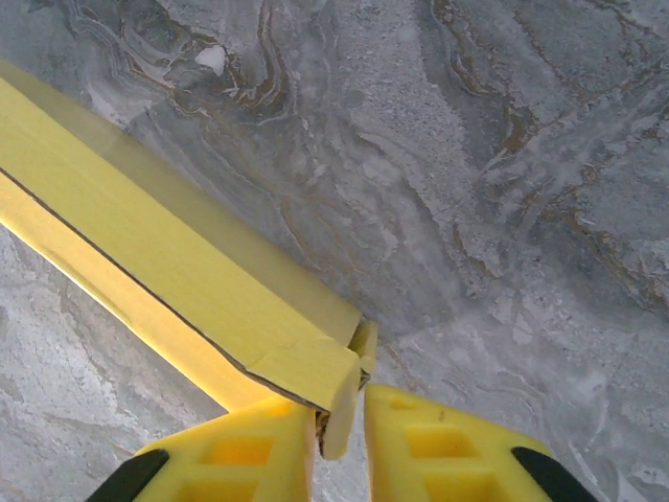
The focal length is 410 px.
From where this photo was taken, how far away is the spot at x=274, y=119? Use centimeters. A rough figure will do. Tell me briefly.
The distance from the camera to the spot at x=274, y=119 is 26 centimetres.
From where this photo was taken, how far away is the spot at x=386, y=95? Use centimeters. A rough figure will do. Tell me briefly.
The distance from the camera to the spot at x=386, y=95 is 26 centimetres.
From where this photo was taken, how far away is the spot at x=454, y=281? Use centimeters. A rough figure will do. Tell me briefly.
The distance from the camera to the spot at x=454, y=281 is 24 centimetres.
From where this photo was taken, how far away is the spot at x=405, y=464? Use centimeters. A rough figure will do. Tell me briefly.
The distance from the camera to the spot at x=405, y=464 is 6 centimetres.
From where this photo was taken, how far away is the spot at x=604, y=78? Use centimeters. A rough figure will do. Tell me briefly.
The distance from the camera to the spot at x=604, y=78 is 25 centimetres.
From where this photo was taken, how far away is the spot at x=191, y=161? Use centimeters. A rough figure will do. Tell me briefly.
The distance from the camera to the spot at x=191, y=161 is 26 centimetres.
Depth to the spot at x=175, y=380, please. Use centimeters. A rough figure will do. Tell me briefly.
The z-distance from the camera to the spot at x=175, y=380 is 24 centimetres.
